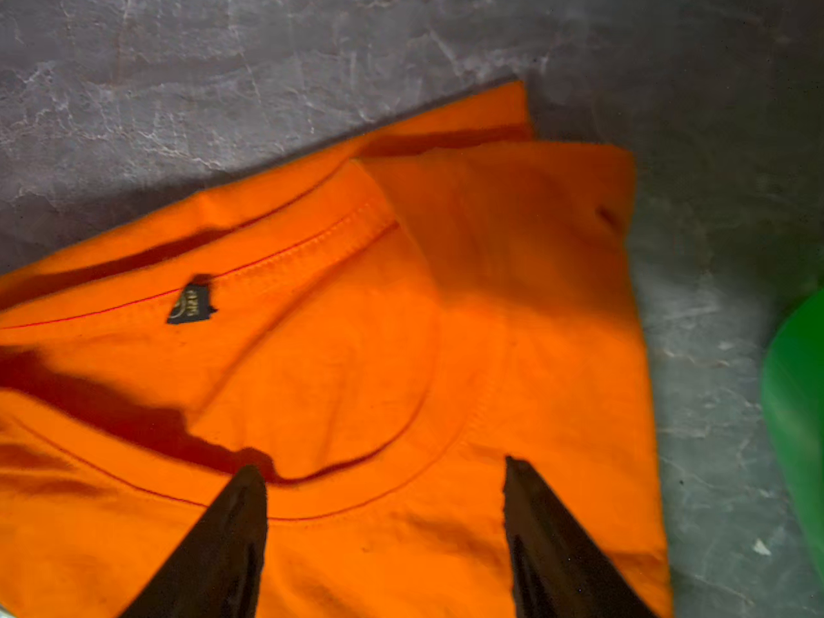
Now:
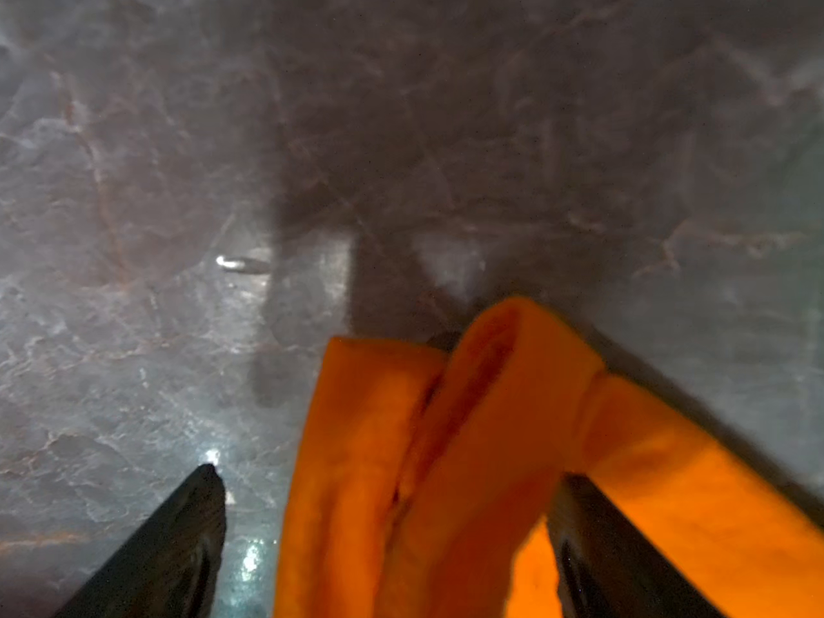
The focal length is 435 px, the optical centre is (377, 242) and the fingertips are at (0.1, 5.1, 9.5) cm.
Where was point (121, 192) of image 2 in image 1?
[134, 28]
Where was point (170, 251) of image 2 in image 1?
[147, 72]
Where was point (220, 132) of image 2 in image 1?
[196, 10]
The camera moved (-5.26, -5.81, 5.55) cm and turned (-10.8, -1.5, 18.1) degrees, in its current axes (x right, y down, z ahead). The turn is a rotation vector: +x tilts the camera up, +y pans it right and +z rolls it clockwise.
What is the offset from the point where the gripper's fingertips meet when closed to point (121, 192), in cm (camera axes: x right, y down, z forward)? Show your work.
Match in image 1: (134, 28)
Lens distortion: small, but non-square pixels can throw off triangulation
Estimated depth ≈ 8.5 cm
Right of the camera = (x - centre x) × depth / focal length = (121 - 377) × 8.5 / 435 = -5.0 cm
Down from the camera = (y - centre y) × depth / focal length = (192 - 242) × 8.5 / 435 = -1.0 cm
Offset = (right, down, depth) - fingertips = (-5.0, -1.0, 8.5) - (0.1, 5.1, 9.5) = (-5.1, -6.1, -1.0) cm
Between the fingers? no
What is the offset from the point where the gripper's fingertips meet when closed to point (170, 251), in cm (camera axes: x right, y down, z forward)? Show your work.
Match in image 1: (147, 72)
Lens distortion: small, but non-square pixels can throw off triangulation
Estimated depth ≈ 9.0 cm
Right of the camera = (x - centre x) × depth / focal length = (170 - 377) × 9.0 / 435 = -4.3 cm
Down from the camera = (y - centre y) × depth / focal length = (251 - 242) × 9.0 / 435 = 0.2 cm
Offset = (right, down, depth) - fingertips = (-4.3, 0.2, 9.0) - (0.1, 5.1, 9.5) = (-4.4, -4.9, -0.5) cm
Between the fingers? no
